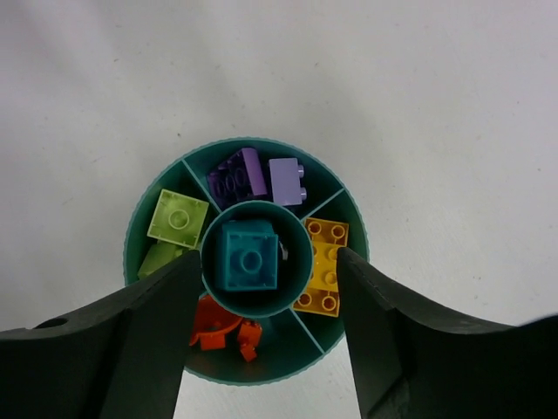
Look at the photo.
Which sits closer to the camera, the spot at pixel <208, 375> or the spot at pixel <67, 325>, in this frame?
A: the spot at pixel <208, 375>
B: the spot at pixel <67, 325>
Answer: B
how far the teal brick @ <251, 255> from the spot at pixel <52, 254>
A: 27.4 cm
B: 18.4 cm
C: 40.7 cm
Answer: B
Work out how far the teal brick @ <251, 255> is from the camera's viewpoint.
A: 19.5 cm
B: 9.3 cm
Answer: A
Is the camera more than 17 cm away from the spot at pixel <496, 34>?
A: No
B: Yes
Answer: B
Check: the spot at pixel <52, 254> nearer than 13 cm to camera?
A: Yes
B: No
Answer: B
What's the depth to the spot at pixel <428, 91>?
A: 73.1 cm
B: 35.0 cm
C: 50.6 cm
Answer: B
